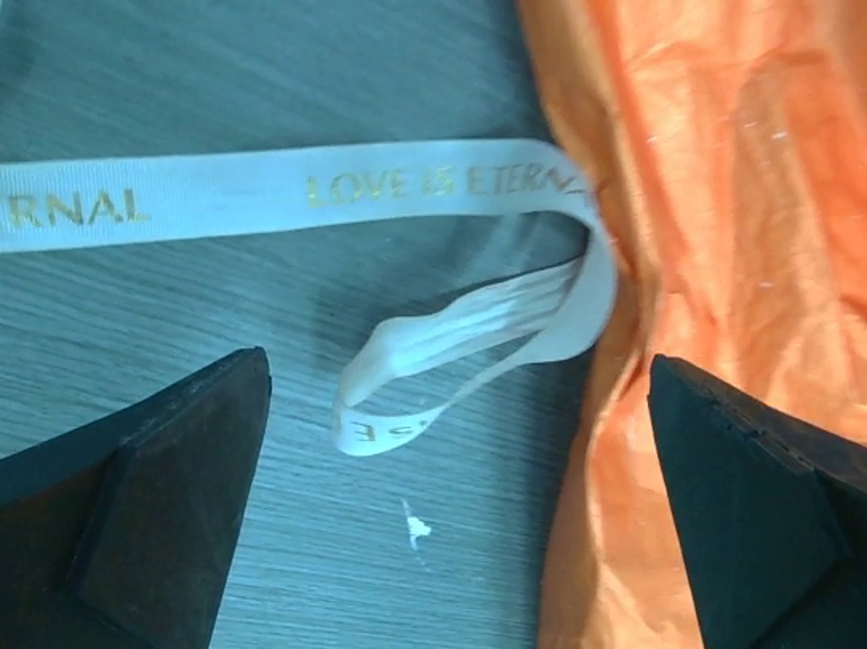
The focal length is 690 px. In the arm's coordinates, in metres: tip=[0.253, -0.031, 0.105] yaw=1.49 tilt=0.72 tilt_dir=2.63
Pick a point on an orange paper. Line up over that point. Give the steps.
Orange paper: at (851, 253)
Spot straight below the gripper: (363, 278)
Offset right in the image ≈ 0.159 m
Offset up in the image ≈ 0.009 m
Image right, in the arm's axes = (cos(yaw), sin(yaw)) = (cos(1.49), sin(1.49)) = (0.081, 0.997)
Image up, in the arm's axes = (-sin(yaw), cos(yaw)) = (-0.997, 0.081)
Move = offset right * image right + offset up * image up = 0.159 * (0.081, 0.997) + 0.009 * (-0.997, 0.081) = (0.004, 0.159) m
Target = tip + move = (0.253, -0.031) + (0.004, 0.159) = (0.257, 0.128) m
Distance to move = sqrt(0.004^2 + 0.159^2) = 0.159 m
Lined up before the move (within 0.02 m)? 0.159 >= 0.02, so no
